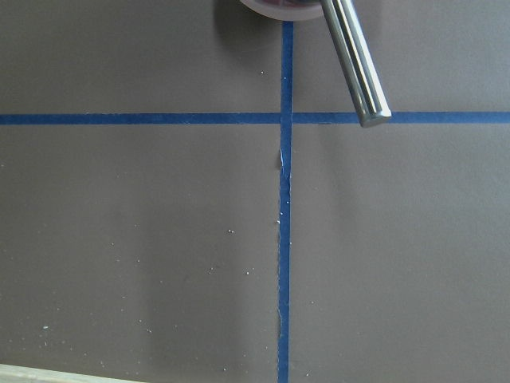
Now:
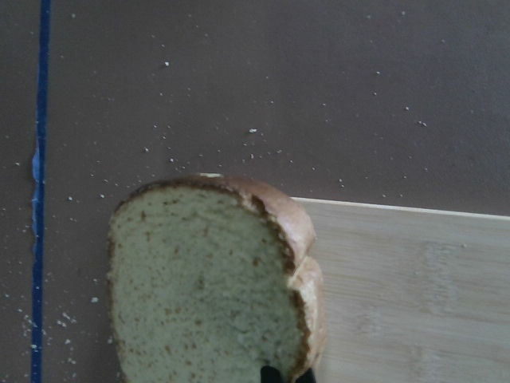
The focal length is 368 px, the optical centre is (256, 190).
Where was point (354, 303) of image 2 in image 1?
out of view
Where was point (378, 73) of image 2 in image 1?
[122, 296]
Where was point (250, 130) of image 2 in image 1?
[42, 326]
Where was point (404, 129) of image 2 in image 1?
[138, 333]
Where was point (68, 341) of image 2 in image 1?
out of view
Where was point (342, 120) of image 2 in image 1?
[101, 324]
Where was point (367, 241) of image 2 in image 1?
out of view
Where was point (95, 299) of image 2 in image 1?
out of view
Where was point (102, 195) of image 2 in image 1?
out of view
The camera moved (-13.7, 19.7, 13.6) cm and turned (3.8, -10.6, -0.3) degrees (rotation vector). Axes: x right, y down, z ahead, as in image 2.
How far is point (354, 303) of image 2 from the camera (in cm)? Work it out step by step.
Same point in image 1: out of view, so can't triangulate
Depth ≈ 21.0 cm
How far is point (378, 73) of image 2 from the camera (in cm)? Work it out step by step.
Same point in image 1: (122, 296)
Lens distortion: small
Without the rotation = (122, 296) rotated by (-3.8, 10.6, 0.3) degrees = (193, 317)
Shift in y = 317 − 73 = 244 px
Pixels from centre = 317 − 190 = 127 px
Depth = (focal length × move down − pixels from centre × move ahead) / shift = (368 × 19.7 − 127 × 13.6) / 244 = (7249.6 − 1727.2) / 244 = 5522.4 / 244 = 22.6 cm
